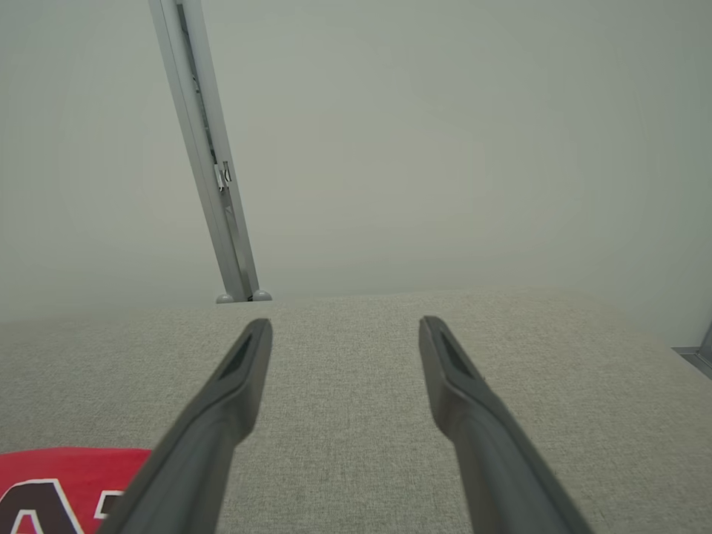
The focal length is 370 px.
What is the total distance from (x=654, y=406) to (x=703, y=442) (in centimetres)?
3.6

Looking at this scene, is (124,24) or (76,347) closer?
(76,347)

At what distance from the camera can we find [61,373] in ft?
1.057

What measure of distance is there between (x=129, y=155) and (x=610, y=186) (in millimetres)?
834

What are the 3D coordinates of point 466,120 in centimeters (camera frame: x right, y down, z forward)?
(17.7, -23.4, 61.6)

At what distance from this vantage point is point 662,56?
56.9 cm

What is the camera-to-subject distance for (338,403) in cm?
27.0

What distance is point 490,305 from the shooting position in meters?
0.415

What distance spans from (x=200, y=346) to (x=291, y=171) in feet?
1.291

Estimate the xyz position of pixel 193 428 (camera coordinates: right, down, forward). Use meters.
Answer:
(-0.031, 0.031, 0.066)

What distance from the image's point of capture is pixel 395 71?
0.592 metres

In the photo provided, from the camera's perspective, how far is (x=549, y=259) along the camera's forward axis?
2.326 ft

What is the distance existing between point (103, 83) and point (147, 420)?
59.1cm

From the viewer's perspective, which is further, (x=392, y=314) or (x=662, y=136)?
(x=662, y=136)

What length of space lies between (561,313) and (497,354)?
120mm

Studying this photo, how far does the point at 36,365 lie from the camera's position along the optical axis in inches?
13.30

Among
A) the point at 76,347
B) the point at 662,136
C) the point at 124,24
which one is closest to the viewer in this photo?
the point at 76,347

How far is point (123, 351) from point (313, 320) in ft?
0.637

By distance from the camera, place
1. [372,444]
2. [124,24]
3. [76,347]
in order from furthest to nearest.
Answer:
[124,24]
[76,347]
[372,444]

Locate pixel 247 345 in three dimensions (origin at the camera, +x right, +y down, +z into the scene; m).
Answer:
(-0.028, 0.020, 0.091)

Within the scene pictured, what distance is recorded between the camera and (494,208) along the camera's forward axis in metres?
0.672

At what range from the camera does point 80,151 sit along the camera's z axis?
2.092 ft

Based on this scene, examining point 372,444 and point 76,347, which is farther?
point 76,347
